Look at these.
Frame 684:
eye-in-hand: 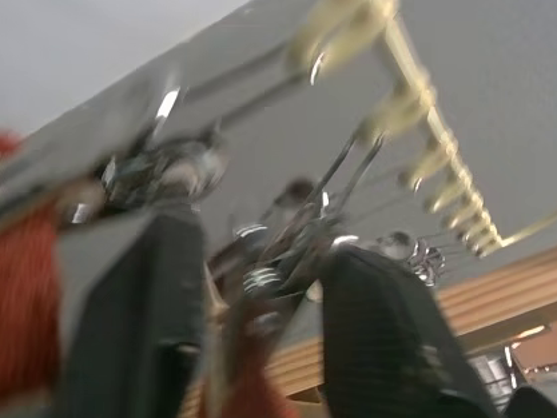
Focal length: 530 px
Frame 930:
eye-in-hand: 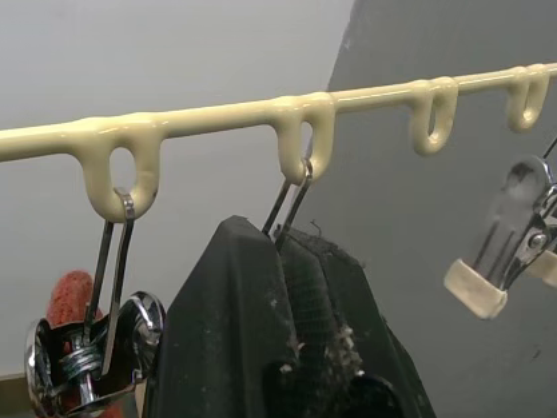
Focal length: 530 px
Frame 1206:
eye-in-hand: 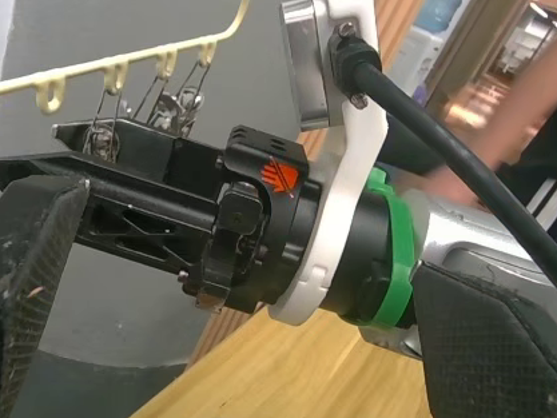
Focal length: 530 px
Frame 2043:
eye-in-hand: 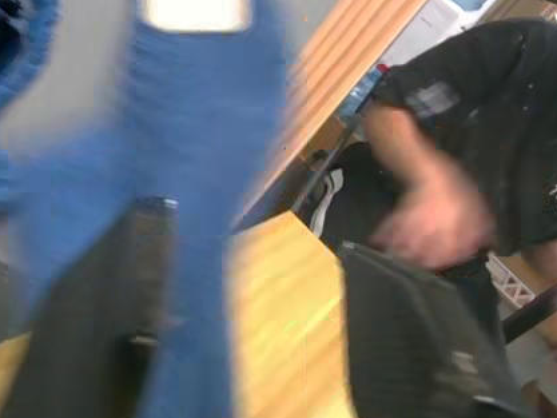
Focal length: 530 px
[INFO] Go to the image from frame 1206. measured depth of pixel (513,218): 12.3 cm
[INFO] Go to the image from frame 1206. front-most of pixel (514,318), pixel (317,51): pixel (514,318)
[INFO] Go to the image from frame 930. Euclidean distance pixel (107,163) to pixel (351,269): 4.6 cm
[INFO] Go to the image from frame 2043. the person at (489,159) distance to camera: 94.7 cm
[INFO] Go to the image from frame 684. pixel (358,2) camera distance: 15.4 cm
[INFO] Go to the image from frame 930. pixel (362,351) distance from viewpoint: 6.8 cm
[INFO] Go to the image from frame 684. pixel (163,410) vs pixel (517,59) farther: pixel (517,59)
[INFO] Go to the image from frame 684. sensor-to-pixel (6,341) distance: 8.9 cm
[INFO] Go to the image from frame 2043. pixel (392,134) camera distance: 95.8 cm
